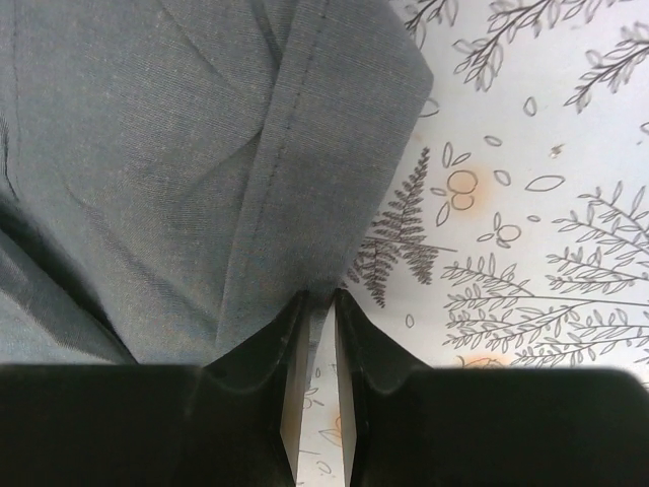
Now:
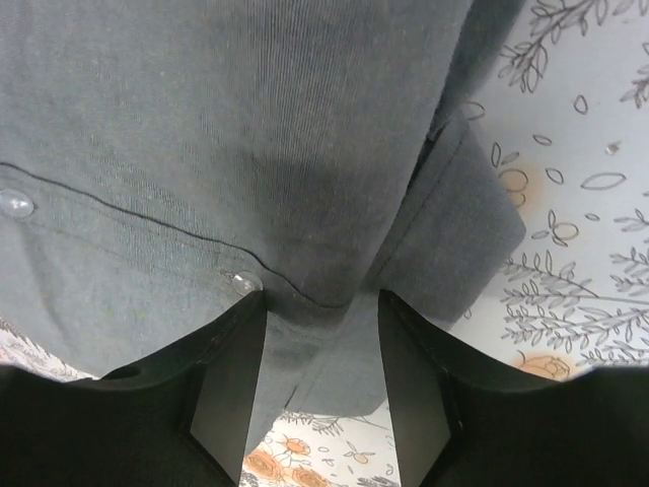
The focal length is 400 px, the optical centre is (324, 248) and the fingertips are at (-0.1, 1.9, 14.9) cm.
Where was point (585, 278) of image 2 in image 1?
[524, 279]
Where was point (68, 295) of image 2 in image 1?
out of view
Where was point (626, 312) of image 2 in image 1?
[557, 310]
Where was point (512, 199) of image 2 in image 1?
[461, 201]
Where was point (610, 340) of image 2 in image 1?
[542, 337]
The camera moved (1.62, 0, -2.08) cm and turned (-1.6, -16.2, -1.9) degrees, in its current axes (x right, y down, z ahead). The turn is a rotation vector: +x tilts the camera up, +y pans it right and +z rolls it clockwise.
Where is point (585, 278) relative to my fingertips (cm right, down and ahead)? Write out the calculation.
Match in image 1: (524, 279)
Lens distortion: small
Corrected for the turn = (524, 279) rotated by (1.6, 16.2, 1.9) degrees = (692, 283)
Disparity in x = 692 - 585 = 107 px
Pixels from centre = 692 - 324 = 368 px
Depth = (focal length * move right - pixels from centre * move ahead) / disparity = (400 * 1.62 - 368 * (-2.08)) / 107 = (648 - (-765.44)) / 107 = 1413.44 / 107 = 13.2 cm
Right of the camera = (x - centre x) * depth / focal length = (585 - 324) * 13.2 / 400 = 8.6 cm
Down from the camera = (y - centre y) * depth / focal length = (278 - 248) * 13.2 / 400 = 1.0 cm
Offset = (right, down, depth) - fingertips = (8.6, 1.0, 13.2) - (-0.1, 1.9, 14.9) = (8.7, -0.9, -1.7) cm
Is that point where the fingertips would close? no
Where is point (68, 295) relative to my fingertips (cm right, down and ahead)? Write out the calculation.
Match in image 1: out of view, so can't triangulate
Depth by eye ≈ 18.6 cm
Right of the camera ≈ -12.1 cm
Down from the camera ≈ 2.2 cm
Offset = (right, down, depth) - fingertips = (-12.1, 2.2, 18.6) - (-0.1, 1.9, 14.9) = (-12.0, 0.3, 3.7) cm
Is that point where the fingertips would close? no
